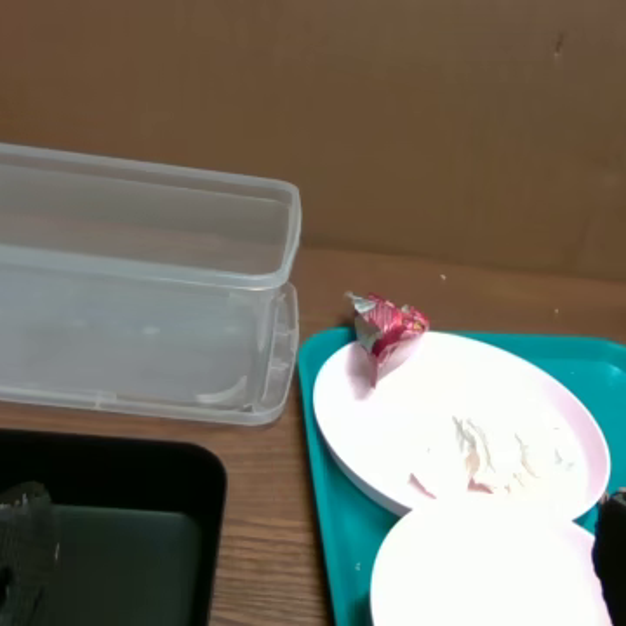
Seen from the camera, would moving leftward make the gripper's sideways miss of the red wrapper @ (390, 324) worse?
Yes
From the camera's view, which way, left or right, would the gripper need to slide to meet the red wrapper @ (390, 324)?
Right
